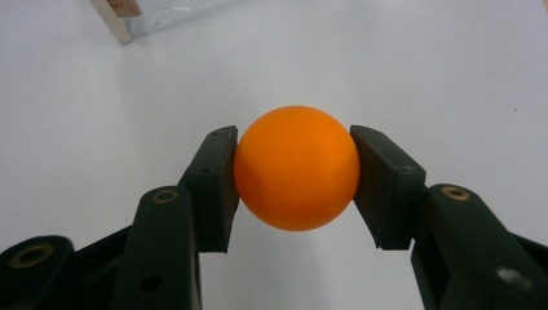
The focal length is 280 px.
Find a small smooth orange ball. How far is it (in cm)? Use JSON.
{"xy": [295, 159], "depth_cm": 8.8}
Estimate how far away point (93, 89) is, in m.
0.24
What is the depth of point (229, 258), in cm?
22.3
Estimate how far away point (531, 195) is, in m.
0.21
